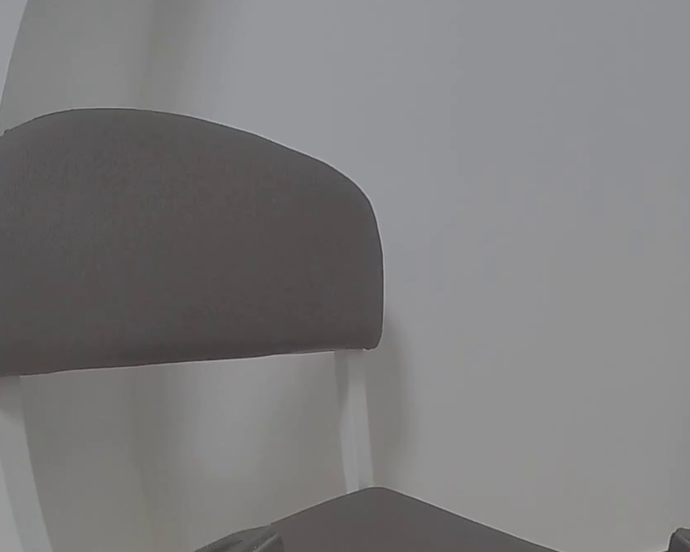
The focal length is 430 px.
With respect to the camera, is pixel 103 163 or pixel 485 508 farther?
pixel 485 508

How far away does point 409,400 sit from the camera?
0.61 m

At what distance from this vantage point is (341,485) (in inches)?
23.67

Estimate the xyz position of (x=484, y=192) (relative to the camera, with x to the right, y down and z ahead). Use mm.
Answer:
(204, -129, 617)

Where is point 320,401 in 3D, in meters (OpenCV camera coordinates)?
(-0.039, 0.175, 0.602)

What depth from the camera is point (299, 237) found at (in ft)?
1.38

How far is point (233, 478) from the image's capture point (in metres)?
0.59

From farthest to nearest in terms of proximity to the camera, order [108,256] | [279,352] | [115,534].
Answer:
[115,534] → [279,352] → [108,256]

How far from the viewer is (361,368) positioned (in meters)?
0.49

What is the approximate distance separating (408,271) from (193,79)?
1.363 feet

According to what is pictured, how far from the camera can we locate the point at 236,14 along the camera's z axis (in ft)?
1.98

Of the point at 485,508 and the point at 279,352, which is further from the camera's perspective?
the point at 485,508

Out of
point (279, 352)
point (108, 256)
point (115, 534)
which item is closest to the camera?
point (108, 256)

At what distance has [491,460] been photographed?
24.24 inches

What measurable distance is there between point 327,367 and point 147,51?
52.7 cm

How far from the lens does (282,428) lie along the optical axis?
23.54 inches

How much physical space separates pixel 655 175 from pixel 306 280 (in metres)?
0.64

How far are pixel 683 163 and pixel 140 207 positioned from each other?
0.85 meters

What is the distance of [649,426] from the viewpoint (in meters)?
0.63

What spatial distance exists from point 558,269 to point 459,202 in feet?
0.63

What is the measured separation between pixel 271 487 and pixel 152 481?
7.02 inches

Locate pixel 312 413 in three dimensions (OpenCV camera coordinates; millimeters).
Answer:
(-51, 193, 601)

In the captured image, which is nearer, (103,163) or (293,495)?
(103,163)
